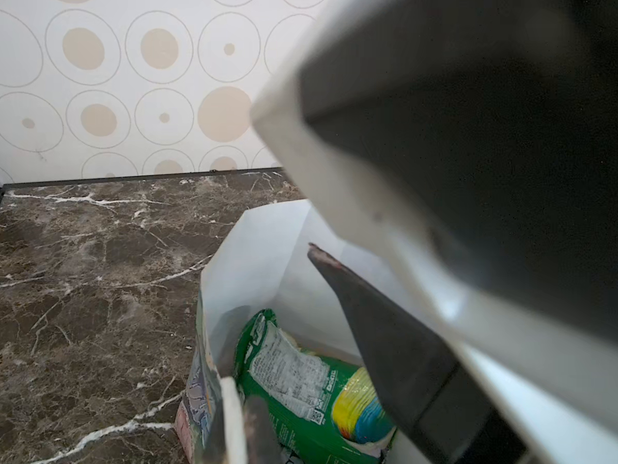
- Along the viewing direction, how far away is point (100, 113)? [inches] Round it. Leave out the unit.
= 21
- Point (68, 87) vs point (11, 416), which is nearer the lens?
= point (11, 416)
- Tell which is farther away: point (436, 435) or point (294, 422).
= point (294, 422)
- What is the depth value of point (101, 3)? [inches] Round it. Leave out the unit.
= 17
- Let me check the distance from point (100, 113) to point (101, 3). [inches] Round it. Leave out the unit.
= 6
- what is distance between point (11, 416) and point (68, 87)
[inches] Round it. Leave out the unit.
= 17
- Taking depth into account, what's the distance between point (436, 435) and point (352, 435)? [inches] Round it. Leave out the unit.
= 9
